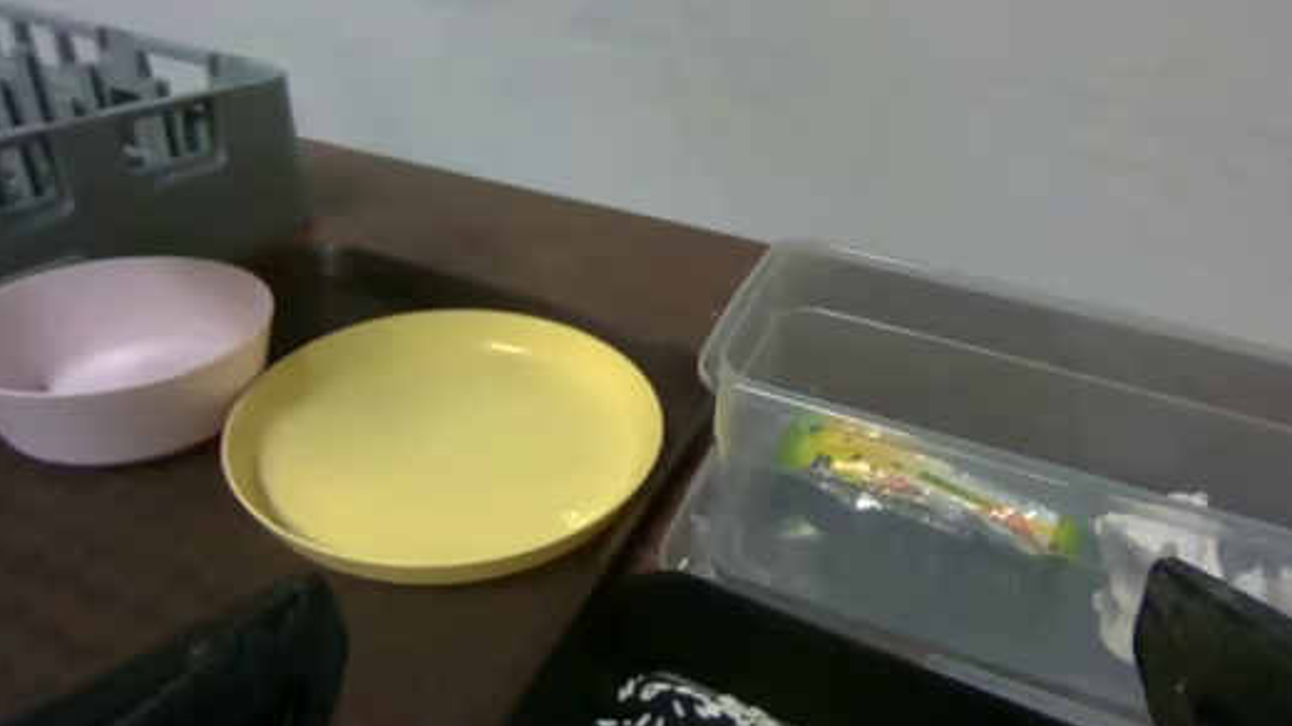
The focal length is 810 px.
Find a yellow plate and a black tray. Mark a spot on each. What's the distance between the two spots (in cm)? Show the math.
Yellow plate: at (441, 443), depth ≈ 37.0 cm
Black tray: at (667, 627), depth ≈ 28.5 cm
Offset in the image plane ≈ 12.3 cm
Depth offset = 37.0 − 28.5 = 8.5 cm
Total distance = √(offset in the image plane² + depth offset²) = √(12.3² + 8.5²) = 15.0 cm
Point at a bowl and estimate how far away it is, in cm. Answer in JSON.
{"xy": [103, 356], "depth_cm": 38.9}
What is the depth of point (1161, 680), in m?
0.085
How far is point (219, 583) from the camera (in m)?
0.291
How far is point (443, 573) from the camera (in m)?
0.299
